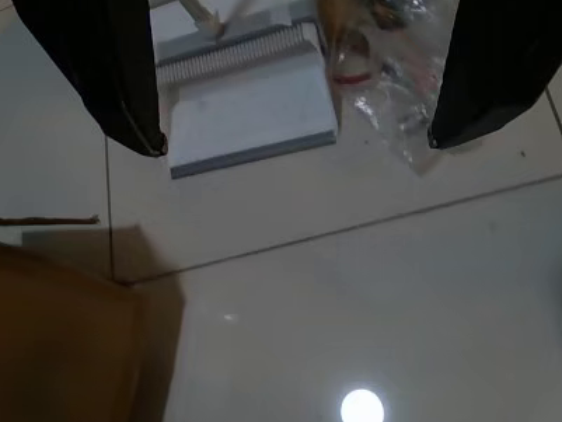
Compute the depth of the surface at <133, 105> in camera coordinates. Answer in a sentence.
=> The surface at <133, 105> has a depth from the camera of 8.9 cm.
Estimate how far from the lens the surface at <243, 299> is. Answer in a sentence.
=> Relative to the camera, the surface at <243, 299> sits at a depth of 67.0 cm.
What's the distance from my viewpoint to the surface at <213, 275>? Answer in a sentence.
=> The surface at <213, 275> appears at a camera distance of 69.1 cm.
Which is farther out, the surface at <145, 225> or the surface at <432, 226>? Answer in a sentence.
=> In this photo, of the surface at <145, 225> and the surface at <432, 226>, the more distant one is the surface at <145, 225>.
